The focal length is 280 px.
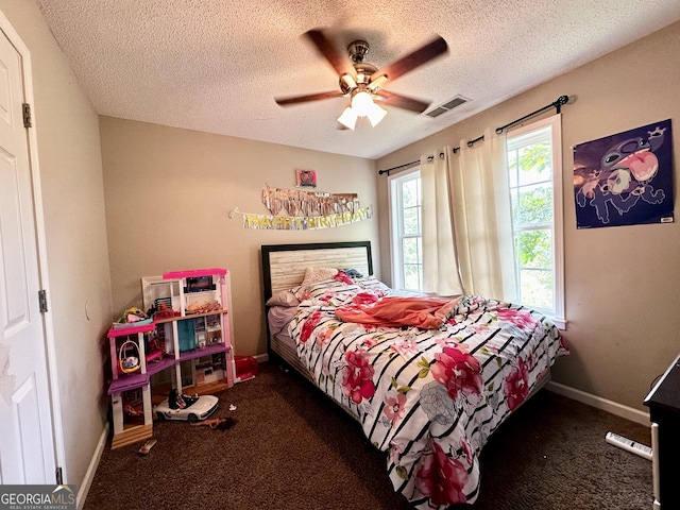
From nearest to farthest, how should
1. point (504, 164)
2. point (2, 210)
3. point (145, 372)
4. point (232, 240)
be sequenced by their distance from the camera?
point (2, 210) < point (145, 372) < point (504, 164) < point (232, 240)

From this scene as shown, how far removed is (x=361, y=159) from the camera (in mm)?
3967

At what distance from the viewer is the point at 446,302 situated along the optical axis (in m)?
2.22

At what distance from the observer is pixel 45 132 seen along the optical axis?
1.39 meters

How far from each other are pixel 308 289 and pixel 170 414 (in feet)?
5.02

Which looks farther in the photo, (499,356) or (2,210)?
(499,356)

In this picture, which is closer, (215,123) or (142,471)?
(142,471)

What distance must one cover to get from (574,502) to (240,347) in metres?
2.85

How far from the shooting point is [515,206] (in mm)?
2588

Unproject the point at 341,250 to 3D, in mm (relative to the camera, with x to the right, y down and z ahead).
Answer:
(21, -64, 3691)

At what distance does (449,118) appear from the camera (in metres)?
2.87

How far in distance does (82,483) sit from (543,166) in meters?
3.85

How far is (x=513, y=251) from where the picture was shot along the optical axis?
99.2 inches

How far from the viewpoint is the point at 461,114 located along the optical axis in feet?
9.13

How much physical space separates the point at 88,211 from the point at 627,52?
3896mm

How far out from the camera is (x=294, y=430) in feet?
6.44

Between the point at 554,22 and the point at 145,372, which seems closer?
the point at 554,22

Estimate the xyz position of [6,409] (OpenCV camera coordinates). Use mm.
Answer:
(-1132, 525, 938)

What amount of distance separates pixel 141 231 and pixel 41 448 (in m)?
1.92

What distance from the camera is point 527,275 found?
8.41 feet

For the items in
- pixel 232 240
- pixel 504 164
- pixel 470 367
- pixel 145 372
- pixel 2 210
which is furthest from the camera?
pixel 232 240

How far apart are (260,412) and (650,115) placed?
3439 millimetres

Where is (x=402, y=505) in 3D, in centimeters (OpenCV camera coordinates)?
(30, 123, 136)
